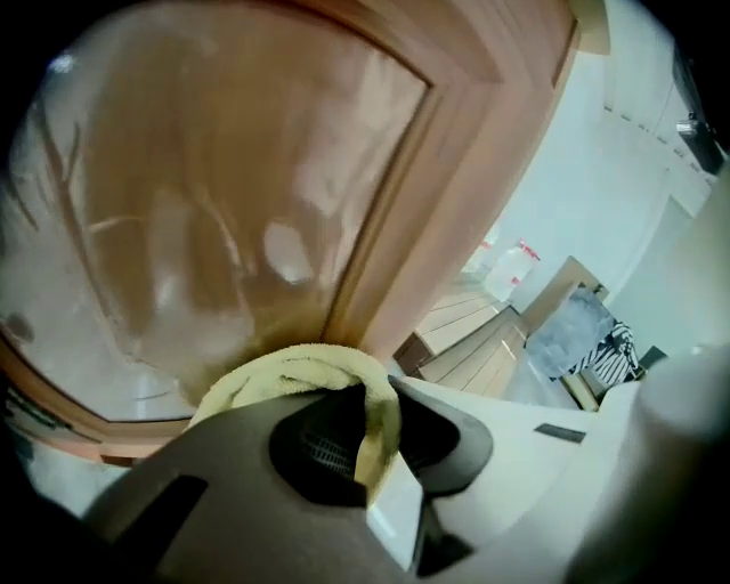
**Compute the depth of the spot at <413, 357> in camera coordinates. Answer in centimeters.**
About 62.7 cm.

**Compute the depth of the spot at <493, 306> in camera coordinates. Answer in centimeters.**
About 116.9 cm.

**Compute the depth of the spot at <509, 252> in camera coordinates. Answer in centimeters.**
About 128.2 cm.

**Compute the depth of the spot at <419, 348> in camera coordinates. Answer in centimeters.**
About 60.7 cm.

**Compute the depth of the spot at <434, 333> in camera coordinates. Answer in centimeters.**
About 64.4 cm.

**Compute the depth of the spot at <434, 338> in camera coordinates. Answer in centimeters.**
About 62.1 cm.

